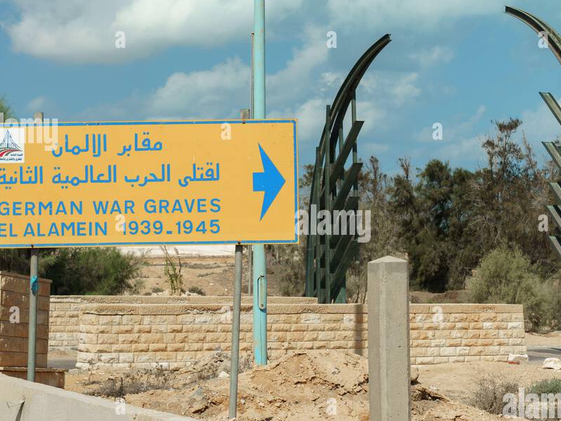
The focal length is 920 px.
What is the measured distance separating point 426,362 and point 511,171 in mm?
35559

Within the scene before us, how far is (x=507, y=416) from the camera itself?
1098 centimetres

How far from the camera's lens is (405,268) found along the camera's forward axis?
5778 millimetres

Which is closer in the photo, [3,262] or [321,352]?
[321,352]

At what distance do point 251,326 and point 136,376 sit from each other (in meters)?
3.49

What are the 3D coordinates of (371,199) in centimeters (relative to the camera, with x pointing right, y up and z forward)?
(521, 61, 5304)

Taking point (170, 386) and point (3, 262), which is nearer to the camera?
point (170, 386)

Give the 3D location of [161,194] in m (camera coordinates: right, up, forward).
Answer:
(-1.31, 0.17, 10.35)

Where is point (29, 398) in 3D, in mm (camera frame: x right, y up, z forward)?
(-2168, -1621, 8037)

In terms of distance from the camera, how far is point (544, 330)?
3541cm

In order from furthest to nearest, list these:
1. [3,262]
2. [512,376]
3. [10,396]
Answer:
1. [3,262]
2. [512,376]
3. [10,396]

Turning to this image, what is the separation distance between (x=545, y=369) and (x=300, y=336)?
511 cm

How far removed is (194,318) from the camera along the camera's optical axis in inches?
761

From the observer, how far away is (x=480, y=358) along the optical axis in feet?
69.3

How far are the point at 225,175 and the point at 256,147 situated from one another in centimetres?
48

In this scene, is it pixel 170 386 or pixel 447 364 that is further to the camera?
pixel 447 364

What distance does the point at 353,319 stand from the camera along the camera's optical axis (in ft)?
65.5

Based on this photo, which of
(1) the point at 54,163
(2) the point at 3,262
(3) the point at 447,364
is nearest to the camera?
(1) the point at 54,163

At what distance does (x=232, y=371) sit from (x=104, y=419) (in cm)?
275

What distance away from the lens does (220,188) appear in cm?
1010

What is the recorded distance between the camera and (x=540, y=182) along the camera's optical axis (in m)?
51.2

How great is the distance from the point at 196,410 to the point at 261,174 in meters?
3.25

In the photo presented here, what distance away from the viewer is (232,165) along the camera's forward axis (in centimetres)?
1006
